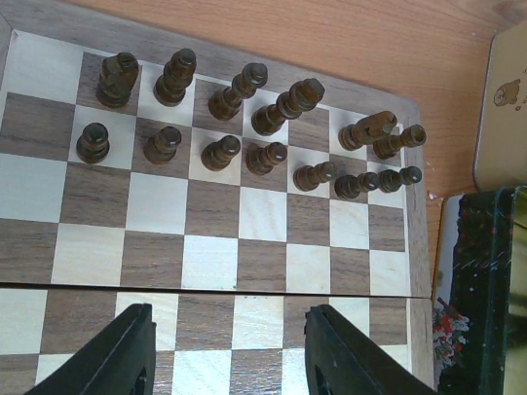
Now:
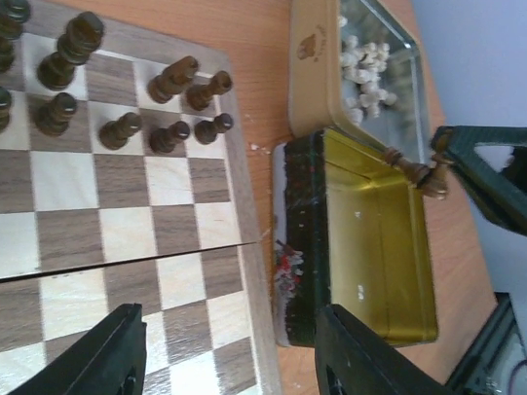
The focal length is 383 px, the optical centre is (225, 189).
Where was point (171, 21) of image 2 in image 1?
[363, 68]
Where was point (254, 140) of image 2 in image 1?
[433, 189]
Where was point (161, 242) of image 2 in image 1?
[334, 282]
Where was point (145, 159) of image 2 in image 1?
[330, 201]
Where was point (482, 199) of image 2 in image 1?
out of view
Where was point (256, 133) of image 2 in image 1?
[436, 182]
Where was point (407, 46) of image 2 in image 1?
out of view
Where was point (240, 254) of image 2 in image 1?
[408, 307]
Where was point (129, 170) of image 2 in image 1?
[315, 211]
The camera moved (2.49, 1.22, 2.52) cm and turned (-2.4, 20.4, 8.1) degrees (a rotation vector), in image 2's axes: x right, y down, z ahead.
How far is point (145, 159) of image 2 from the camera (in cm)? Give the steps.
In image 1: (330, 201)
Lens distortion: small
Without the rotation = (330, 201) rotated by (2.4, -20.4, -8.1) degrees = (191, 180)
Shift in x = 191 - 145 = 46 px
Pixels from centre = 191 - 225 = -34 px
Depth = (focal length * move right - pixels from centre * move ahead) / shift = (383 * 2.49 - (-34) * 2.52) / 46 = (953.67 - (-85.68)) / 46 = 1039.35 / 46 = 22.6 cm
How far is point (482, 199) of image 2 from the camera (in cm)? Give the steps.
In image 1: out of view, so can't triangulate
Depth by eye: about 24.0 cm
